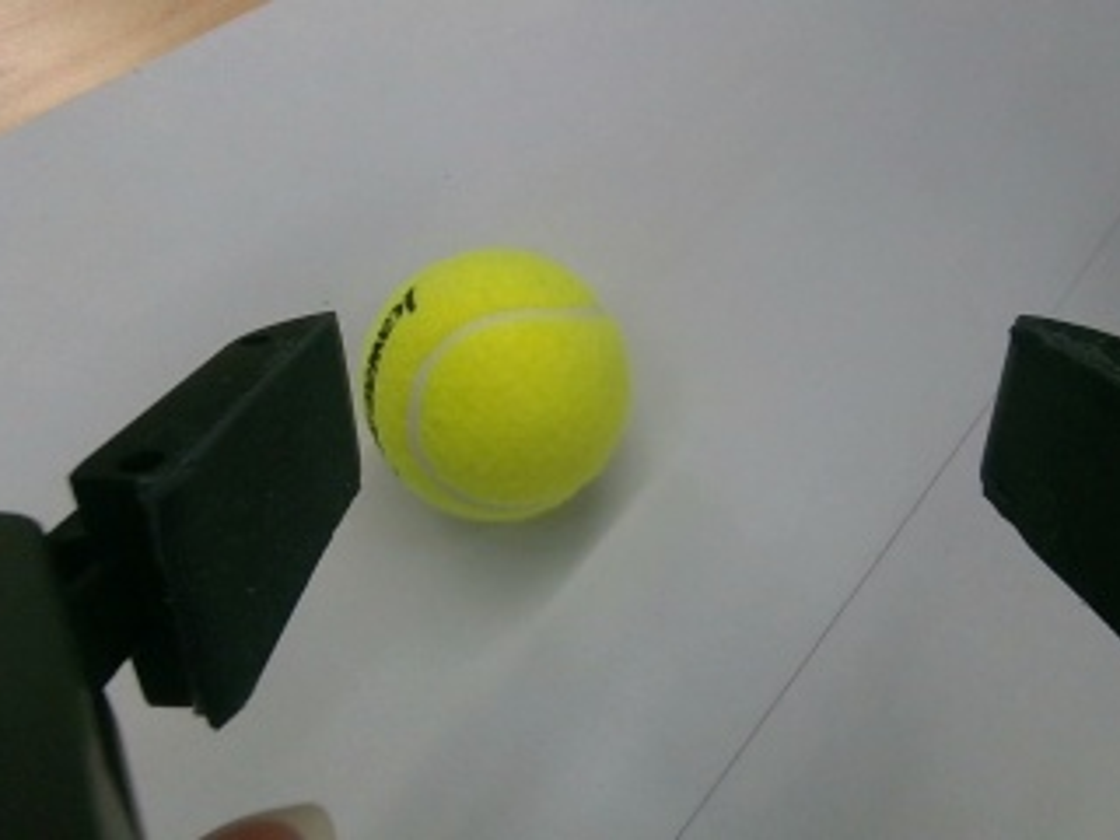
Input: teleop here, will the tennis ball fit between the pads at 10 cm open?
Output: yes
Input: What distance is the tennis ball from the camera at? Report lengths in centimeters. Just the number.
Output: 16.3
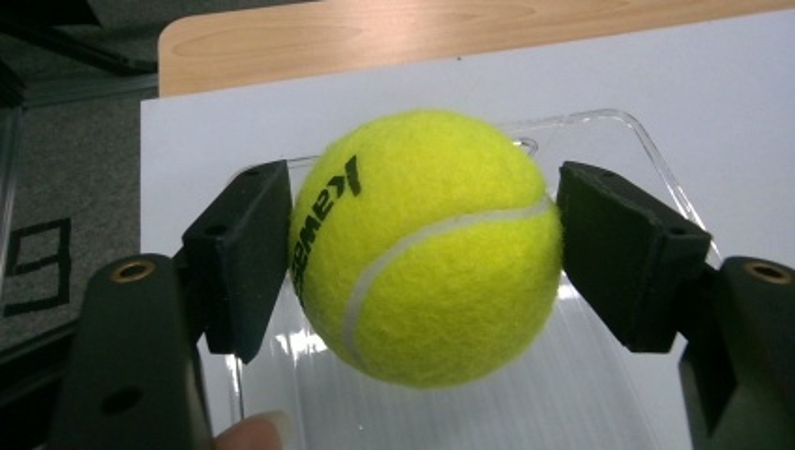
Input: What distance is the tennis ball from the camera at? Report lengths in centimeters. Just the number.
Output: 6.6
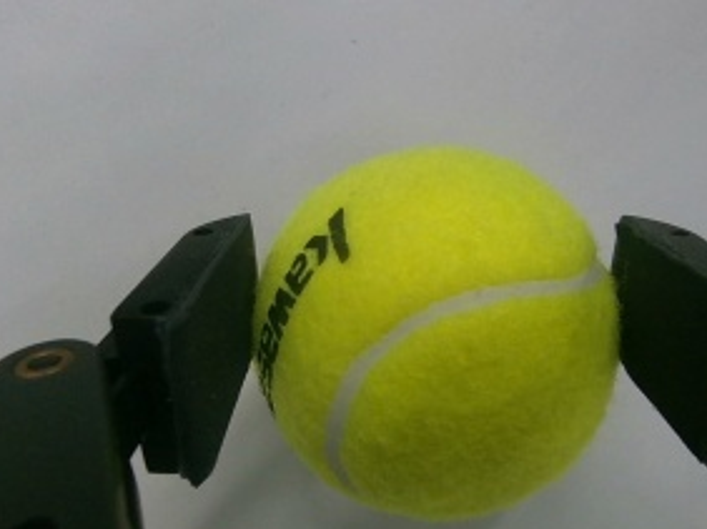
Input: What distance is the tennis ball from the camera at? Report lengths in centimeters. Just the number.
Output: 6.6
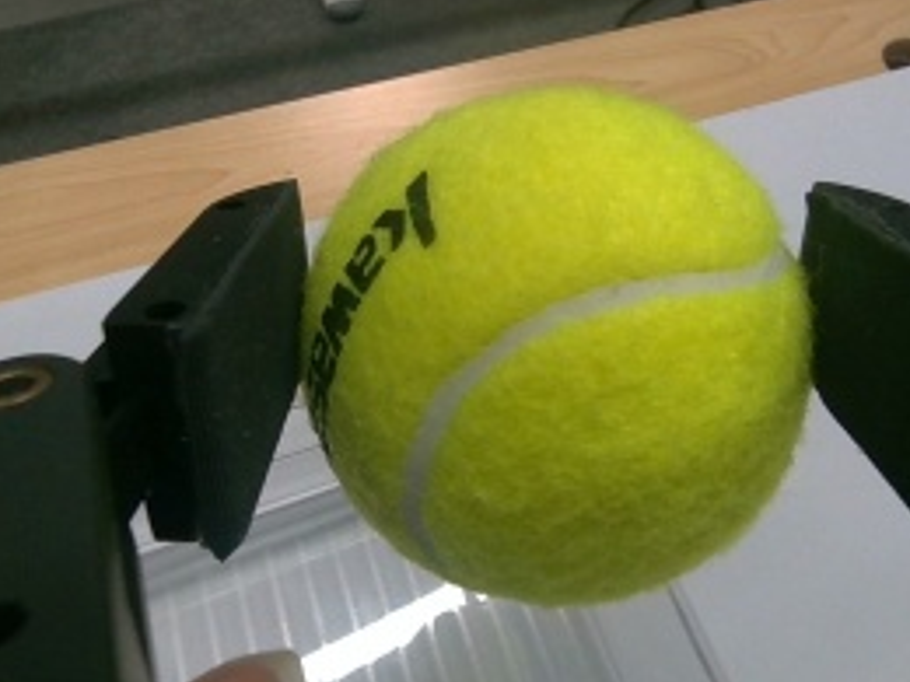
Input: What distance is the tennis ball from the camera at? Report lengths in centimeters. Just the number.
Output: 6.6
